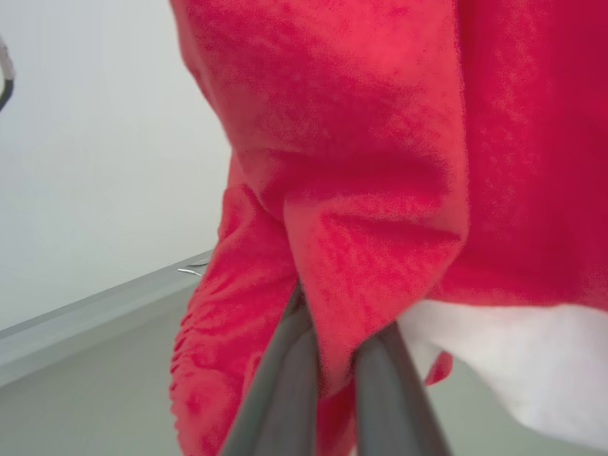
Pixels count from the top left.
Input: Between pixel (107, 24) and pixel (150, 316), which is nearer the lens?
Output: pixel (107, 24)
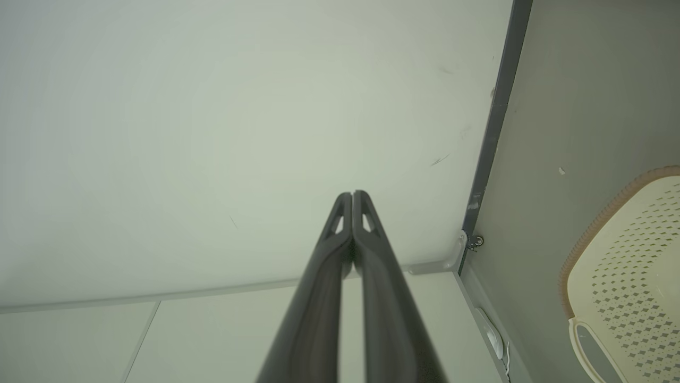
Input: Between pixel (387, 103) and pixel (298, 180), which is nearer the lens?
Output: pixel (387, 103)
